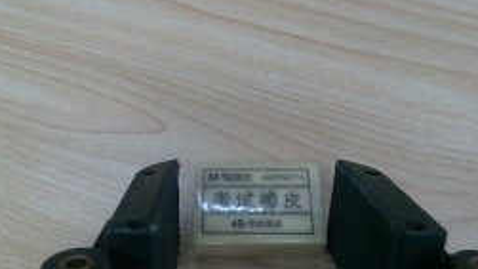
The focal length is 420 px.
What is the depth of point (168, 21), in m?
0.146
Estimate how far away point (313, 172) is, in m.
0.105
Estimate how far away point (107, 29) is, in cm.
14.6
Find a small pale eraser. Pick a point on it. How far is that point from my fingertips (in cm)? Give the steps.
Where the fingertips would meet: at (247, 201), depth: about 11.2 cm
Small pale eraser: at (258, 199), depth: about 10.3 cm
Forward = object depth - fingertip depth = 10.3 - 11.2 = -0.9 cm
Right of the fingertips: about 0.2 cm
Down from the fingertips: about -0.1 cm
Straight-line distance = sqrt(forward^2 + right^2 + down^2) = sqrt((-0.9)^2 + 0.2^2 + (-0.1)^2) = 0.9 cm
